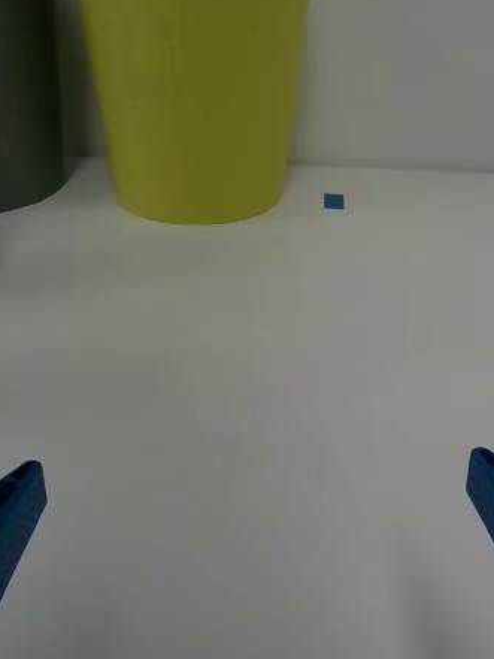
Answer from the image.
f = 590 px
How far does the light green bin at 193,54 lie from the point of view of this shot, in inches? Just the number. 16.2
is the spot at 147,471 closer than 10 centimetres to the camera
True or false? false
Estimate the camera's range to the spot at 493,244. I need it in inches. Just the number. 18.8
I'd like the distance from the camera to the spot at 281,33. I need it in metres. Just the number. 0.432
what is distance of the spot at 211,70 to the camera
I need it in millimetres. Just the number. 421
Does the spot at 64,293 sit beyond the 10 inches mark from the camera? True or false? true
